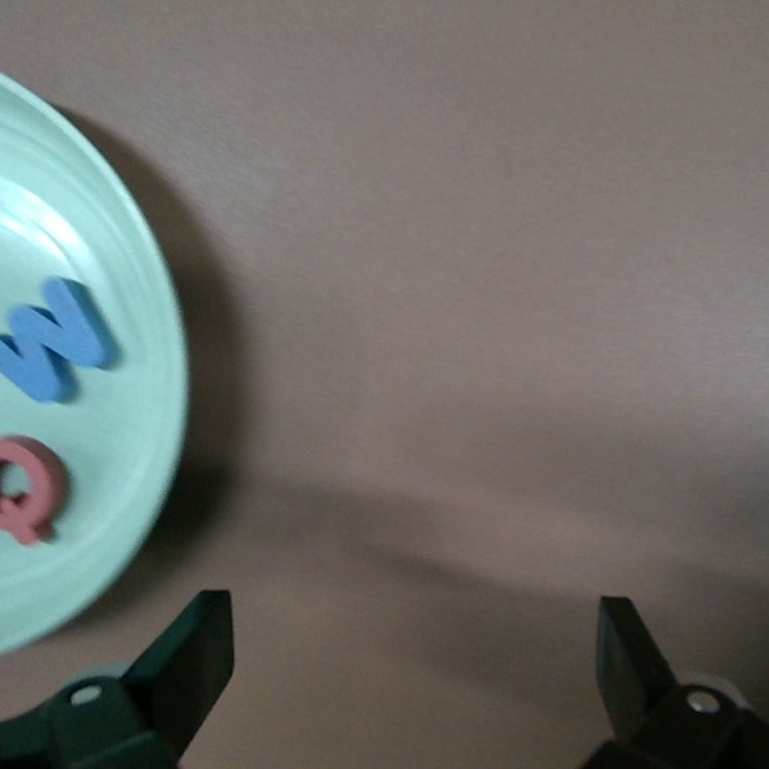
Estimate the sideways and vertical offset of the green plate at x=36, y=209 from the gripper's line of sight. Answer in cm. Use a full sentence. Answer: To face the green plate at x=36, y=209 head-on, the hand should translate 13.1 cm to the left and 12.0 cm up.
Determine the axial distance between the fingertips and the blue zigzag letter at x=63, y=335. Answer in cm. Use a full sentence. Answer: Depth-wise, along the approach, the blue zigzag letter at x=63, y=335 lies in front of the fingers by 4.7 cm.
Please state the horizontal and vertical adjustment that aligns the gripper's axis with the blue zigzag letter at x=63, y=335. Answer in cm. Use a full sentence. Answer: The horizontal and vertical correction to target the blue zigzag letter at x=63, y=335 is 12.0 cm to the left and 7.7 cm up.
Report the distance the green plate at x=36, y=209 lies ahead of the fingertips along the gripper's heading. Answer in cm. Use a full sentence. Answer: Counting only the direction the gripper points, the green plate at x=36, y=209 is ahead of the jaw tips by 5.4 cm.
